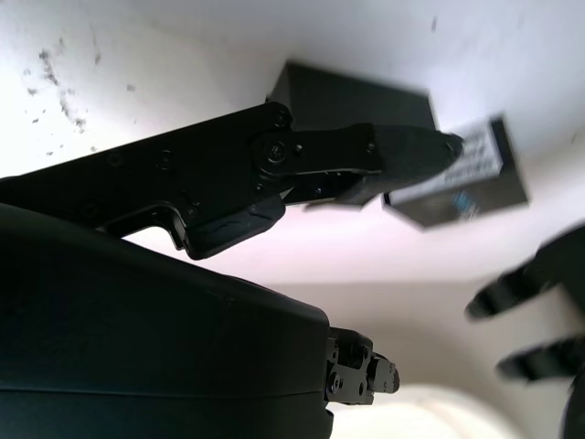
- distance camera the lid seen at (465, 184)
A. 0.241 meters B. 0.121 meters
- A. 0.241 meters
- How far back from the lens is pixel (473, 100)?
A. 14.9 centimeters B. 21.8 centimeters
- B. 21.8 centimeters
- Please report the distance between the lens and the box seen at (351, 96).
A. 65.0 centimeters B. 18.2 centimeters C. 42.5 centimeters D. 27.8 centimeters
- B. 18.2 centimeters
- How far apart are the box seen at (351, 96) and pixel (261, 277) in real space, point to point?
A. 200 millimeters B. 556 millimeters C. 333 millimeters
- B. 556 millimeters
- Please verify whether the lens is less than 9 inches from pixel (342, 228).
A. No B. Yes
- A. No
